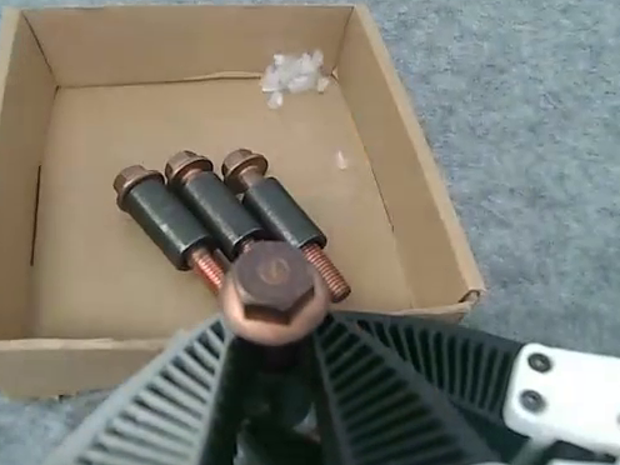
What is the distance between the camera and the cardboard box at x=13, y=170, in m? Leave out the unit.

0.205

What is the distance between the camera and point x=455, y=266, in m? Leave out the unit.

0.192

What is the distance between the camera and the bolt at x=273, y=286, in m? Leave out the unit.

0.111

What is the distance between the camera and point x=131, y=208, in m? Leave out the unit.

0.216

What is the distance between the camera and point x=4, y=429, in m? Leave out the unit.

0.178

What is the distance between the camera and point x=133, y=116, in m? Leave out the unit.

0.261

